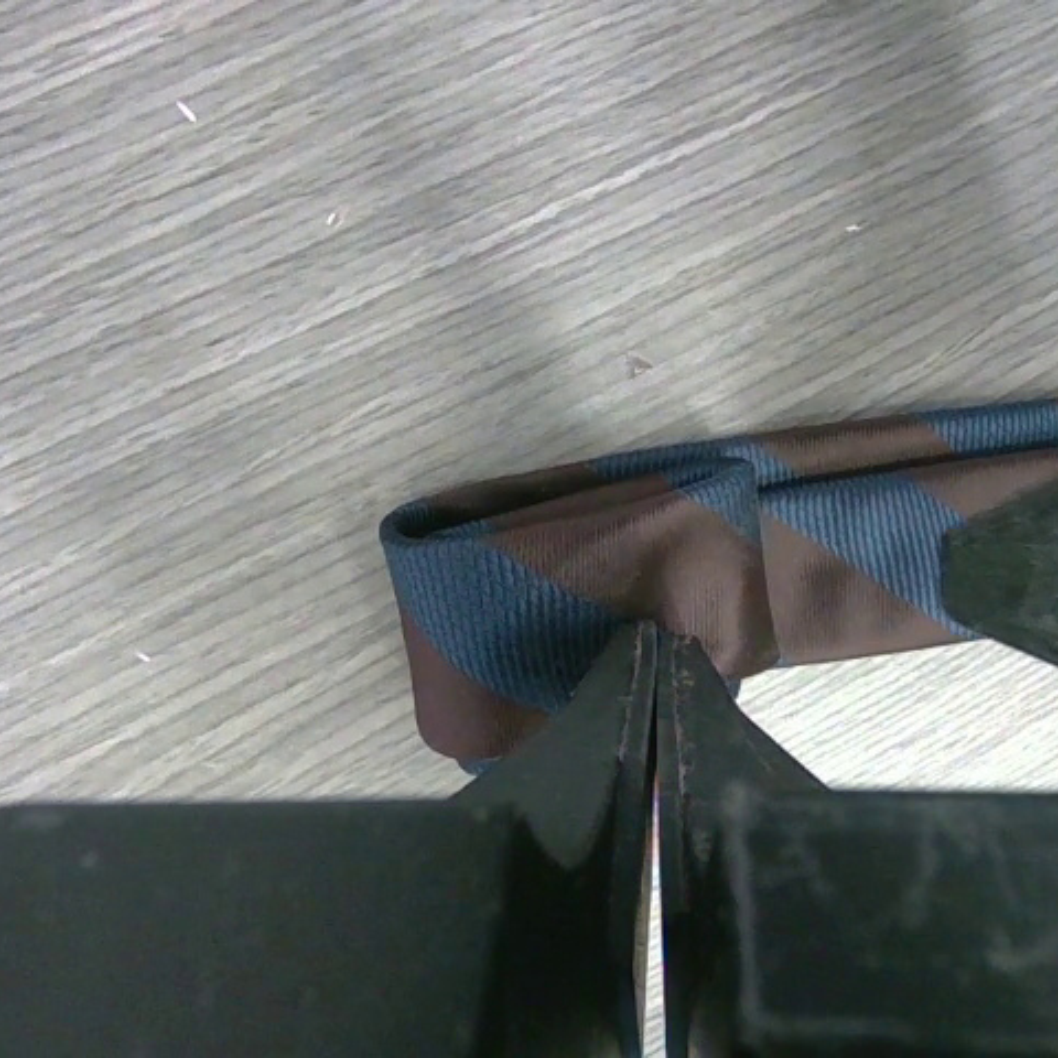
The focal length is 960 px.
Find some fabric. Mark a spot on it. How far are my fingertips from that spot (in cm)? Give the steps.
Where the fingertips would meet: pixel (647, 649), depth ≈ 14.9 cm
Fabric: pixel (754, 538), depth ≈ 15.9 cm
Ahead = object depth − fingertip depth = 15.9 − 14.9 = 1.0 cm
Right of the fingertips ≈ 1.8 cm
Down from the fingertips ≈ -1.7 cm
Distance = √(ahead² + right² + down²) = √(1.0² + 1.8² + (-1.7)²) = 2.7 cm
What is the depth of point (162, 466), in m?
0.151
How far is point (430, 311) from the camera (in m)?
0.156
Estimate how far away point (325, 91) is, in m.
0.146
